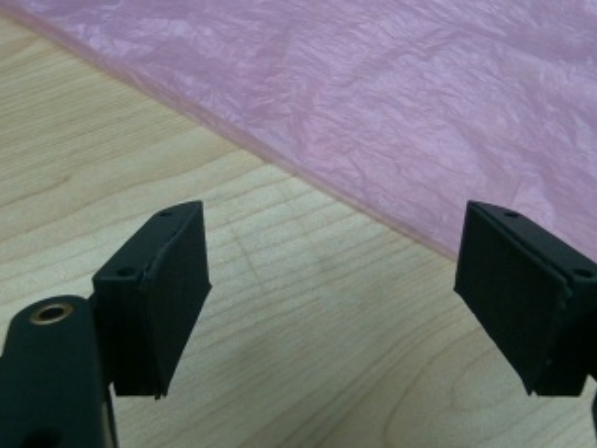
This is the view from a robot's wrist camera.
What's the depth to pixel (411, 64)? Measure in centimetres.
Answer: 18.4 cm
How far off is pixel (424, 404) from whoever took this picture? Measure in centimetres.
Answer: 11.2 cm
How far apart are pixel (588, 234) and pixel (275, 45) in real space, point to point? Measure in centimetres.
Answer: 15.2 cm
Under 5.8 cm from the camera, pixel (198, 280)?
Answer: No
Determine the distance from pixel (525, 198) to pixel (323, 71). Measure in centimetres.
Answer: 9.9 cm
